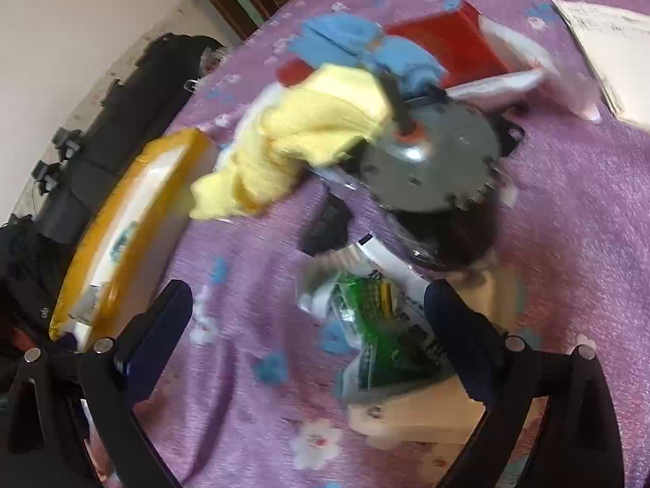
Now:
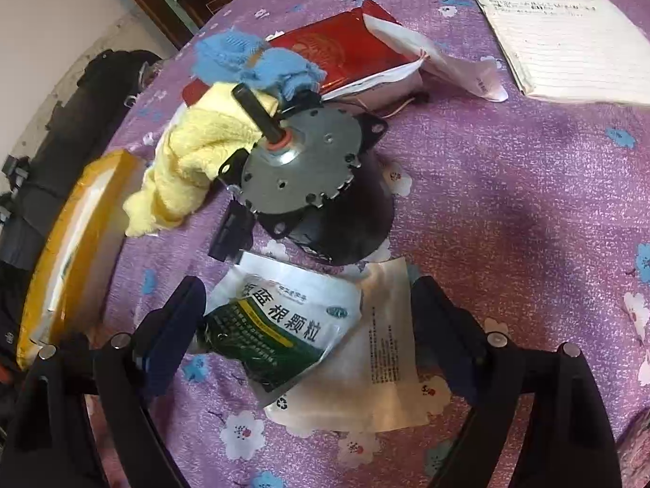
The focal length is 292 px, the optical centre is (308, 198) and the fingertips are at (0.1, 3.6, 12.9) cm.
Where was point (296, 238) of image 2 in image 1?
[419, 239]
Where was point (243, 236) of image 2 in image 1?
[341, 231]
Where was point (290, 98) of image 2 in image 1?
[413, 91]
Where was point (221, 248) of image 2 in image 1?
[316, 242]
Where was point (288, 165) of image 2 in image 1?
[419, 161]
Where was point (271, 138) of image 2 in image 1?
[405, 130]
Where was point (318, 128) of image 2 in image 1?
[447, 126]
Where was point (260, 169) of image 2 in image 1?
[386, 162]
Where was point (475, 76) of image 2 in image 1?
[580, 93]
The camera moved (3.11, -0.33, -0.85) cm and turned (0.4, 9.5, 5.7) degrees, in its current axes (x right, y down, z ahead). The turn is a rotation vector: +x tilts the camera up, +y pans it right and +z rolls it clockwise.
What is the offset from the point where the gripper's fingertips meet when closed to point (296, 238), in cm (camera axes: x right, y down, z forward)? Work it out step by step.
Same point in image 1: (419, 239)
Lens distortion: small
With the camera's turn undone = (419, 239) rotated by (-0.4, -9.5, -5.7) degrees = (370, 231)
Shift in x = 370 - 296 = 74 px
Pixels from centre = 370 - 308 = 62 px
Depth = (focal length · move right - pixels from centre · move ahead) / shift = (292 · 3.11 - 62 · (-0.85)) / 74 = (908.12 - (-52.7)) / 74 = 960.82 / 74 = 13.0 cm
Right of the camera = (x - centre x) · depth / focal length = (296 - 308) · 13.0 / 292 = -0.5 cm
Down from the camera = (y - centre y) · depth / focal length = (238 - 198) · 13.0 / 292 = 1.8 cm
Offset = (right, down, depth) - fingertips = (-0.5, 1.8, 13.0) - (0.1, 3.6, 12.9) = (-0.6, -1.8, 0.1) cm
Between the fingers? maybe
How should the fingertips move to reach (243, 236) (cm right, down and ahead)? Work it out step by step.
Same point in image 1: (341, 231)
Lens distortion: small
With the camera's turn undone = (341, 231) rotated by (-0.4, -9.5, -5.7) degrees = (296, 232)
Shift in x = 296 - 243 = 53 px
Pixels from centre = 296 - 308 = -12 px
Depth = (focal length · move right - pixels from centre · move ahead) / shift = (292 · 3.11 - (-12) · (-0.85)) / 53 = (908.12 - 10.2) / 53 = 897.92 / 53 = 16.9 cm
Right of the camera = (x - centre x) · depth / focal length = (243 - 308) · 16.9 / 292 = -3.8 cm
Down from the camera = (y - centre y) · depth / focal length = (236 - 198) · 16.9 / 292 = 2.2 cm
Offset = (right, down, depth) - fingertips = (-3.8, 2.2, 16.9) - (0.1, 3.6, 12.9) = (-3.9, -1.4, 4.0) cm
Between the fingers? no
